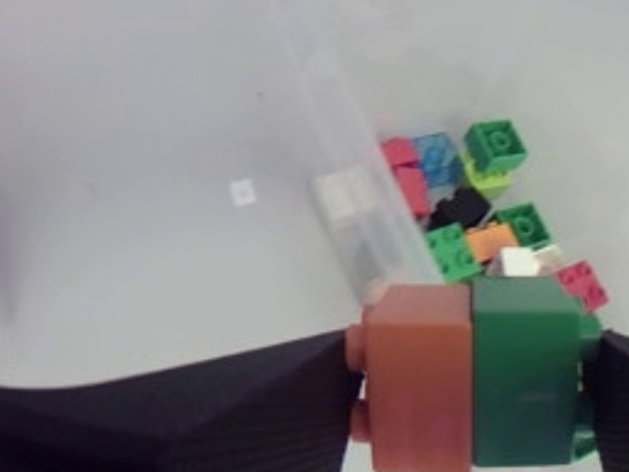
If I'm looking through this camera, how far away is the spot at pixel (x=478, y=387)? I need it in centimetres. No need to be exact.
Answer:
Looks like 10 centimetres.
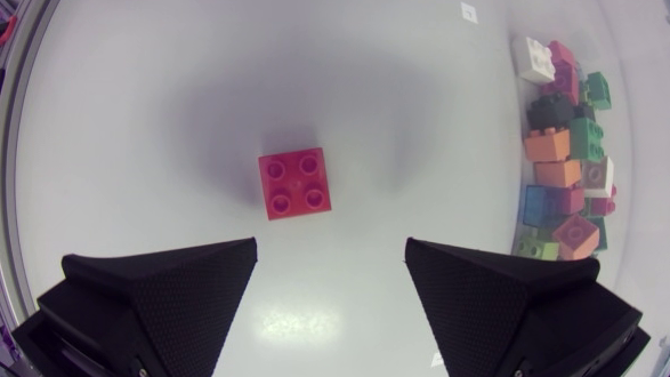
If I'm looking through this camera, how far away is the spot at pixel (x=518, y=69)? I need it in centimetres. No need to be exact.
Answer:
Looks like 16 centimetres.
